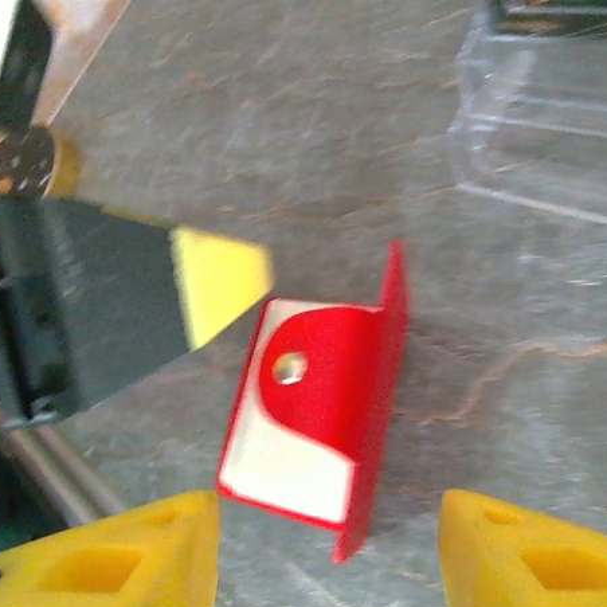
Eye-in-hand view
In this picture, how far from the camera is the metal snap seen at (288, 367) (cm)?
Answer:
19.6 centimeters.
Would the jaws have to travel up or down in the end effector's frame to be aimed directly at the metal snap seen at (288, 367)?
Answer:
Down.
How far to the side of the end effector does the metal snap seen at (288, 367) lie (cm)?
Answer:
1.6 centimeters to the left.
